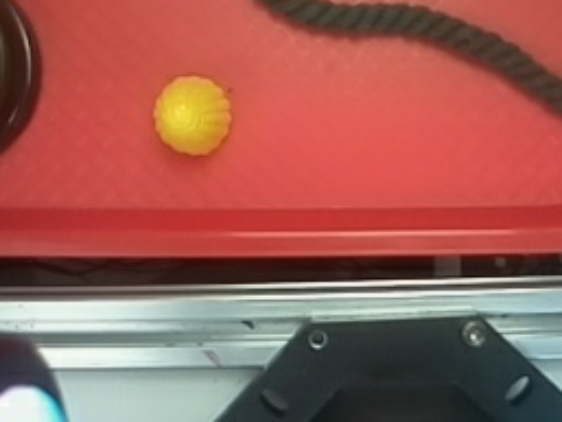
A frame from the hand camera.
Question: what is distance of the spot at pixel column 197, row 116 to the camera
Answer: approximately 27.1 centimeters

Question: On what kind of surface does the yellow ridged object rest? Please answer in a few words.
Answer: A red, textured tray surface

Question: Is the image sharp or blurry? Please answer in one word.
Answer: Blurry

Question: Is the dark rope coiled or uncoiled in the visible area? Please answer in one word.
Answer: Uncoiled

Question: How far is the spot at pixel column 215, row 217 to the spot at pixel column 197, row 116?
Answer: approximately 4.4 centimeters

